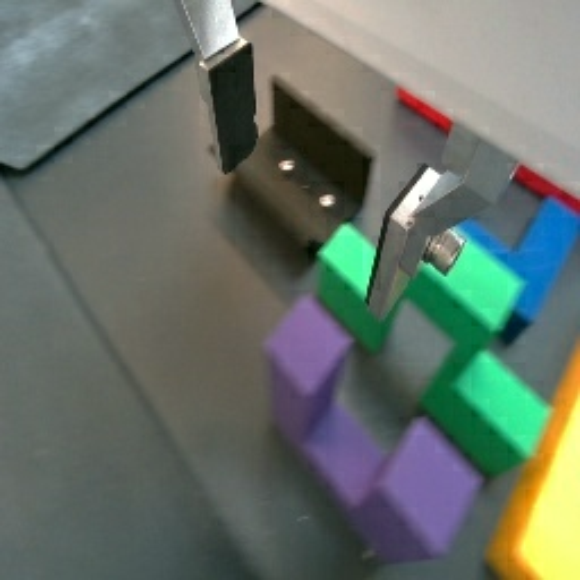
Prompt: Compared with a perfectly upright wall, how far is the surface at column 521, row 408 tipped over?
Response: 89°

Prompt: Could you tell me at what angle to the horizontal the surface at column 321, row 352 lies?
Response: 0°

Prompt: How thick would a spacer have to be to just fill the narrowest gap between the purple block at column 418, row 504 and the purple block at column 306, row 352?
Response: 0.036 meters

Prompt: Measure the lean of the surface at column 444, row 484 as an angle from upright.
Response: 89°

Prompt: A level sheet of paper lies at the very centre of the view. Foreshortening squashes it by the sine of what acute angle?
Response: 59°

